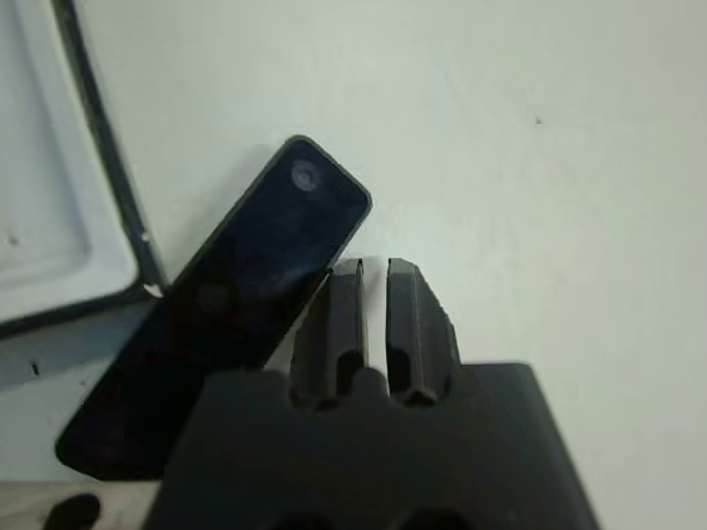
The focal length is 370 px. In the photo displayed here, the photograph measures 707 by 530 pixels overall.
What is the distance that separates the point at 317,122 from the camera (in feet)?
0.380

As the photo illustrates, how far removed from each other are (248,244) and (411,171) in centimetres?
6.1

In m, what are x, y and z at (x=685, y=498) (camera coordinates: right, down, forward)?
(0.188, 0.132, 0.188)

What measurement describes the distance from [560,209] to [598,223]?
24mm

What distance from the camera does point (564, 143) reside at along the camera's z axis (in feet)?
0.499

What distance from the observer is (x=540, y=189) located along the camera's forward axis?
0.148m

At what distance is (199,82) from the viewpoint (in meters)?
0.105

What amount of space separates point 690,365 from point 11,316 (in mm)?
276

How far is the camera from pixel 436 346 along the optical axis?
0.249 ft

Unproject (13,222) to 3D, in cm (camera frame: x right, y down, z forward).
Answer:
(-7.6, -0.9, 8.7)

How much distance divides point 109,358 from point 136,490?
0.033 m

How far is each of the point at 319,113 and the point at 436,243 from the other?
2.25 inches

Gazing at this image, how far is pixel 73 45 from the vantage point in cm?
7.6

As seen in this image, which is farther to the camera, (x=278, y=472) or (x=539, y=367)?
(x=539, y=367)

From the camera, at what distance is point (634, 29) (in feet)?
0.552

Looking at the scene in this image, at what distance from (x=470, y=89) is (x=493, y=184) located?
0.115 feet

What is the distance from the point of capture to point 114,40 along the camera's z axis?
9.8 cm

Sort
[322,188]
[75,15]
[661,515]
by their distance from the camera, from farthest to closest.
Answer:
[661,515], [322,188], [75,15]

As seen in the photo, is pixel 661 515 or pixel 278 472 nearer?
pixel 278 472

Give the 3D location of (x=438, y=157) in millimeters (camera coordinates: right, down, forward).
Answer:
(30, -38, 131)

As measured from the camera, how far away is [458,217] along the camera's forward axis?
0.439 ft

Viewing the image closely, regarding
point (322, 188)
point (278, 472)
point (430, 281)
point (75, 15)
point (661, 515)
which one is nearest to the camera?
point (278, 472)

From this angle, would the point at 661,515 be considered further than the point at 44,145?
Yes
